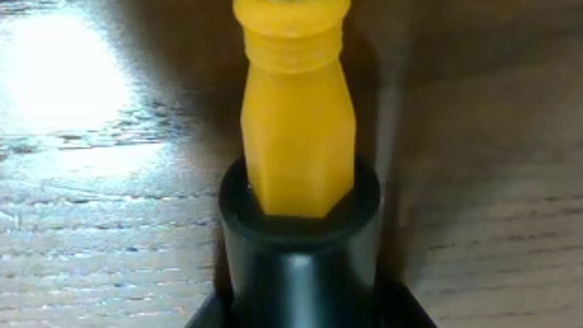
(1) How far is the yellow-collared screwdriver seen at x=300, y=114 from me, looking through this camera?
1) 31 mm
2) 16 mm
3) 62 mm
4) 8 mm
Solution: 3
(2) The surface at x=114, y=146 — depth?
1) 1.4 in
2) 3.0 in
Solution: 2
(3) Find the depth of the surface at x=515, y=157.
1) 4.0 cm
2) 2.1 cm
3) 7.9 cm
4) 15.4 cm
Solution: 3
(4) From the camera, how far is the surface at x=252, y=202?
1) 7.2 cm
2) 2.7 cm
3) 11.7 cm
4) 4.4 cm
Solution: 1
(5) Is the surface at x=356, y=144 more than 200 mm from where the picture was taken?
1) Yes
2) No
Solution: 2
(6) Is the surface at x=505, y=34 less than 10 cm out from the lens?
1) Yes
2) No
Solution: 1
